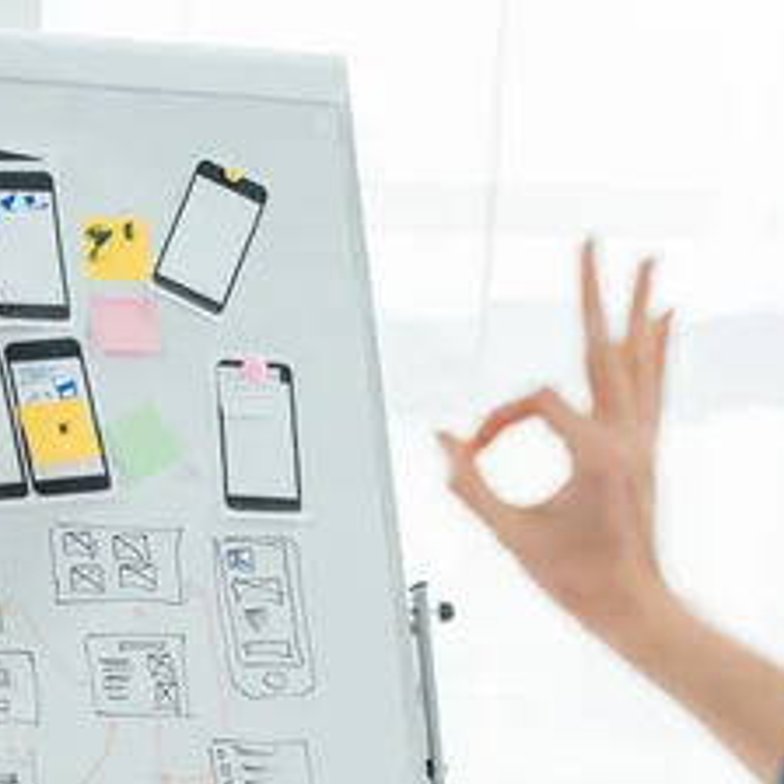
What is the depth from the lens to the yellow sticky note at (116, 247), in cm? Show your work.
Opposite edges: (82, 250), (149, 250)
Real span parallel to the image plane ~ 7.5 cm
Apparent span = 149 - 82 = 67 px
Focal length ~ 2410 px
Distance = focal length * real span / apparent span = 2410 * 7.5 / 67 = 269.8 cm
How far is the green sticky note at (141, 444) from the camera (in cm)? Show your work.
Opposite edges: (124, 413), (156, 476)
Real span parallel to the image plane ~ 7.8 cm
Apparent span = sqrt((156 - 124)**2 + (476 - 413)**2) = 71 px
Distance = focal length * real span / apparent span = 2410 * 7.8 / 71 = 264.8 cm
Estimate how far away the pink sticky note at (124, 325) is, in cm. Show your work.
Opposite edges: (89, 325), (158, 325)
Real span parallel to the image plane ~ 7.7 cm
Apparent span = 158 - 89 = 69 px
Distance = focal length * real span / apparent span = 2410 * 7.7 / 69 = 268.9 cm
